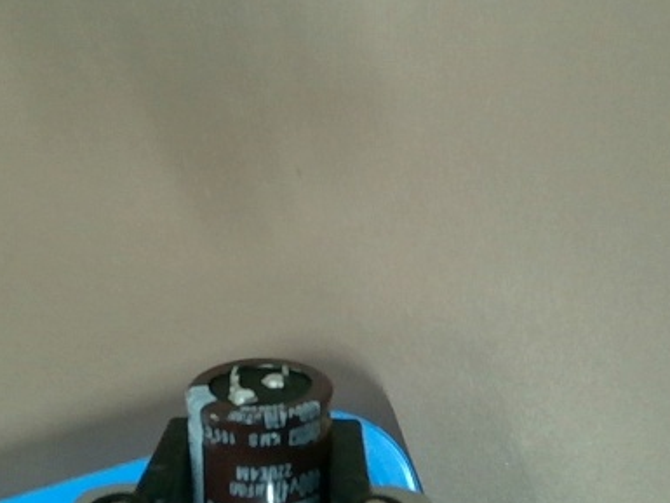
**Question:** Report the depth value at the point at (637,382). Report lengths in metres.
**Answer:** Approximately 0.288 m.

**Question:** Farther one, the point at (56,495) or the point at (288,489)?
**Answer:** The farther one is the point at (56,495).

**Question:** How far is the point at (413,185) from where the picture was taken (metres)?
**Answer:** Close to 0.276 m.

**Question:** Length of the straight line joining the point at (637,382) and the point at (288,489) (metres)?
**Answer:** Just about 0.206 m.

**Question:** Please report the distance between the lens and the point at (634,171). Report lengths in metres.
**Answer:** Maybe 0.270 m.

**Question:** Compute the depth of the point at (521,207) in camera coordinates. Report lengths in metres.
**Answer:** 0.275 m from the camera.

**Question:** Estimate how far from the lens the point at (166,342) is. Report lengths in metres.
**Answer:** Estimated at 0.297 m.

